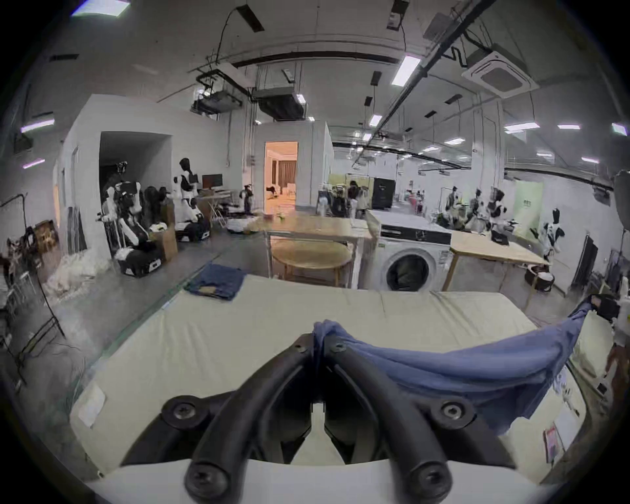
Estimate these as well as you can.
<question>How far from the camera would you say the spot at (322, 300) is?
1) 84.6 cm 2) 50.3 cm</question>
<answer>1) 84.6 cm</answer>
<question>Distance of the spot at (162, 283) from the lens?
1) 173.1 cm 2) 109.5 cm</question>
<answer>1) 173.1 cm</answer>
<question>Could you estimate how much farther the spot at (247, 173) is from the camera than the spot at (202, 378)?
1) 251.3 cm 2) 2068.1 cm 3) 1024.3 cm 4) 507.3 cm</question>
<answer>4) 507.3 cm</answer>
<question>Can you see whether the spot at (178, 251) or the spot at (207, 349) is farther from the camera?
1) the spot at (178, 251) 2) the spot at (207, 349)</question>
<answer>1) the spot at (178, 251)</answer>
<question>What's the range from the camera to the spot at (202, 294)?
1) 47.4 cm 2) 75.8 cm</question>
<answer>2) 75.8 cm</answer>
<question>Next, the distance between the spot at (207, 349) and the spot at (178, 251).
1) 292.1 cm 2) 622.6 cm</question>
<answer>1) 292.1 cm</answer>
